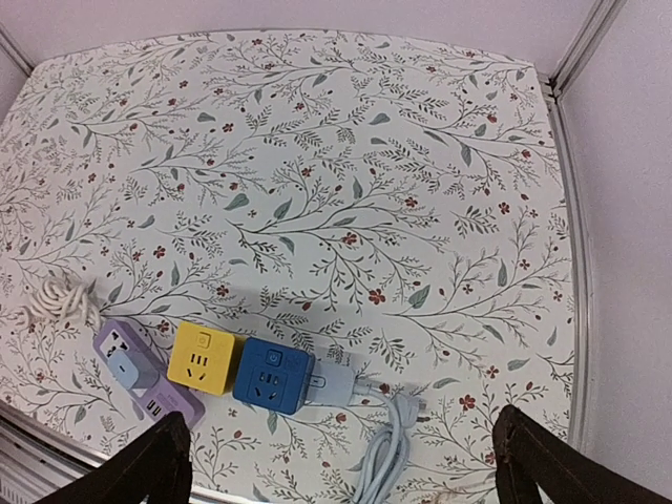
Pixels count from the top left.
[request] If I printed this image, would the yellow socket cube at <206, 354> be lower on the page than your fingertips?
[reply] no
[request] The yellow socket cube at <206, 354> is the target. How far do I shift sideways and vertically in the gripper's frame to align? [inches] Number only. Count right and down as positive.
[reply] [-5, 5]
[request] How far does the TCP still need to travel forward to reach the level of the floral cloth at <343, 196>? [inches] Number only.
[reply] 14
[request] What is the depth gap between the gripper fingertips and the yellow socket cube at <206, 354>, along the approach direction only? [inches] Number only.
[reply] 7
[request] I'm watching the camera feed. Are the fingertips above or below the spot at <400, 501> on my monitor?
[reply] above
